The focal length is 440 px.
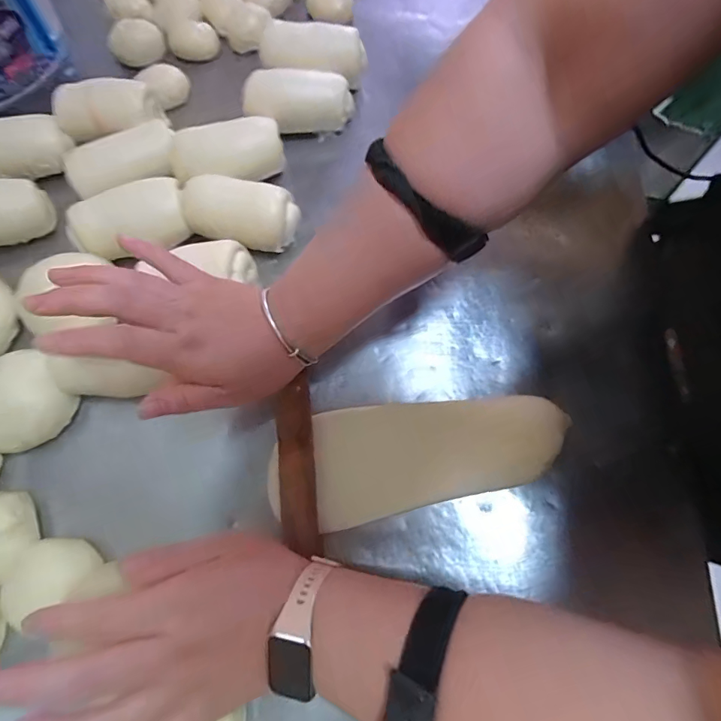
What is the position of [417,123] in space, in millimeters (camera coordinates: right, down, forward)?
(30, -126, 234)

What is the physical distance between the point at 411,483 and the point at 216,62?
1.544 feet

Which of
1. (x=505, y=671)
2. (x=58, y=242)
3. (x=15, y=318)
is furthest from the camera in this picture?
(x=58, y=242)

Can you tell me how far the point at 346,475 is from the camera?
13.07 inches

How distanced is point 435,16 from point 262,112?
9.48 inches

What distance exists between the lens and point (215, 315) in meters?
0.277

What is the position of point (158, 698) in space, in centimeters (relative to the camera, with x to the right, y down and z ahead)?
(-9.9, 16.6, 21.7)

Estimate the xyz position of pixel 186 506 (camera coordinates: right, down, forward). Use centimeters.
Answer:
(-13.8, 11.6, 35.2)

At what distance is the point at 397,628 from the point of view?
0.216m

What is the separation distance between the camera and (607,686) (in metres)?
0.168

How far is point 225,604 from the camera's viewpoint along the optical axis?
9.25 inches

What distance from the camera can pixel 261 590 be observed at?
246 mm

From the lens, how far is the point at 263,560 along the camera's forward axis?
0.259 metres

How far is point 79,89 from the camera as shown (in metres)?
0.403

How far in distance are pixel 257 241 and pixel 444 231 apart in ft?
0.607

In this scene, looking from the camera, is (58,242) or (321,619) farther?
(58,242)

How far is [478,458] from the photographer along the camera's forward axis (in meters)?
0.328

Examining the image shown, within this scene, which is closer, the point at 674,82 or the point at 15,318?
the point at 674,82

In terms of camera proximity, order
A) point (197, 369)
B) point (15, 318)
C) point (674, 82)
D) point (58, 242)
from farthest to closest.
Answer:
point (58, 242) > point (15, 318) > point (197, 369) > point (674, 82)

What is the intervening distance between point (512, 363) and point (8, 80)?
1.827ft

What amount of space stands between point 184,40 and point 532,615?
58.9 centimetres

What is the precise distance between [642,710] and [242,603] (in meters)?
0.183

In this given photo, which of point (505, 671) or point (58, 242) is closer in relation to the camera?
point (505, 671)
